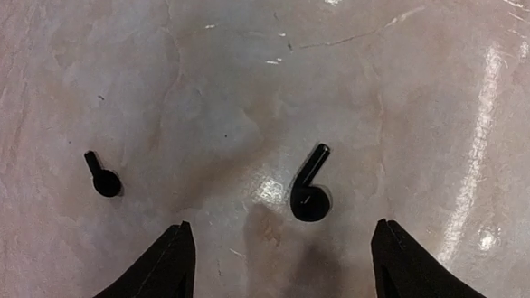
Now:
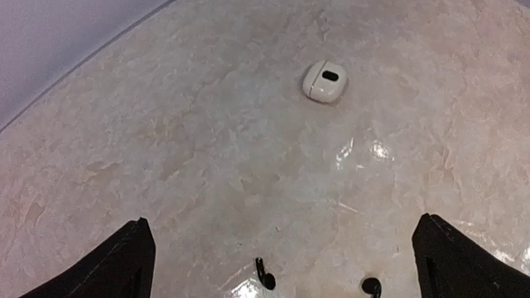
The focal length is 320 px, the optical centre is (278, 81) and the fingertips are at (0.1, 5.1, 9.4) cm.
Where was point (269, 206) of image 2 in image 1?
[86, 70]
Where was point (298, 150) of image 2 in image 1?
out of view
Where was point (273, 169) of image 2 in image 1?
[84, 19]
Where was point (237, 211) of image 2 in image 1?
[58, 100]
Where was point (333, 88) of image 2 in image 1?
out of view
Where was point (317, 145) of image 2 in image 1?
out of view
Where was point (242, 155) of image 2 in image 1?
[54, 25]
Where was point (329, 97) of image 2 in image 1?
out of view
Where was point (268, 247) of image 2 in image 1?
[97, 130]
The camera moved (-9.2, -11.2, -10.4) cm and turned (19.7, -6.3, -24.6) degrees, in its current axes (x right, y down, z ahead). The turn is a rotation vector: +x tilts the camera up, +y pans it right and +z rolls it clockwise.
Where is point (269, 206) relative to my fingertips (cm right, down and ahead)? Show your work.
Match in image 1: (86, 70)
Lens distortion: too large to triangulate
Estimated depth ≈ 29.4 cm
Right of the camera ≈ -0.9 cm
Down from the camera ≈ 12.1 cm
Offset = (right, down, depth) − fingertips = (-0.9, 12.1, 29.4) − (0.1, 5.1, 9.4) = (-1.0, 7.0, 20.0) cm
Between the fingers? no
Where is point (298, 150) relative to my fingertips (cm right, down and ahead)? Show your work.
Match in image 1: out of view, so can't triangulate
Estimated depth ≈ 33.0 cm
Right of the camera = (x − centre x) × depth / focal length = (298 − 278) × 33.0 / 320 = 2.1 cm
Down from the camera = (y − centre y) × depth / focal length = (150 − 81) × 33.0 / 320 = 7.1 cm
Offset = (right, down, depth) − fingertips = (2.1, 7.1, 33.0) − (0.1, 5.1, 9.4) = (2.0, 2.0, 23.6) cm
Between the fingers? no
